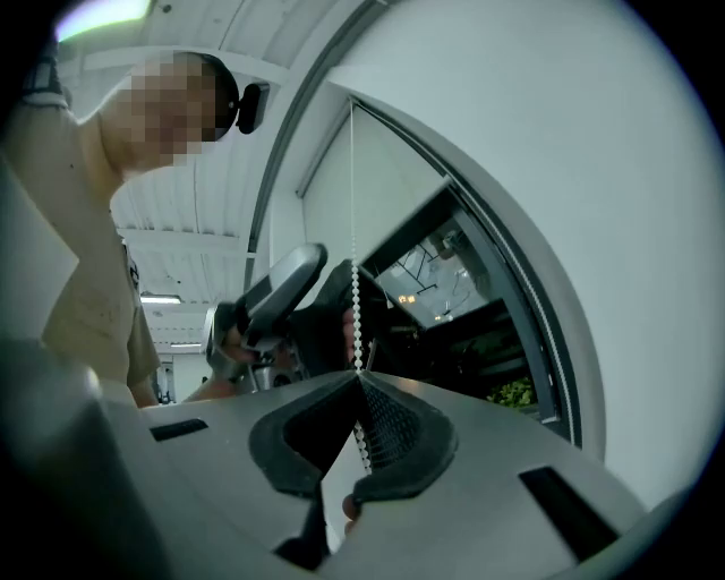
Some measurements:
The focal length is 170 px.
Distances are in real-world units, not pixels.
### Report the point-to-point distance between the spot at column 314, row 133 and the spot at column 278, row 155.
Approx. 363 mm.

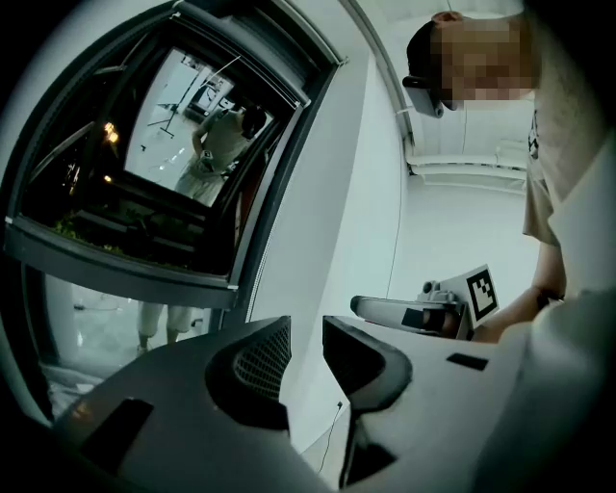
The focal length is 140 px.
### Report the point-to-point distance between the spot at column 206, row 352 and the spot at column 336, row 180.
Approx. 387 mm.

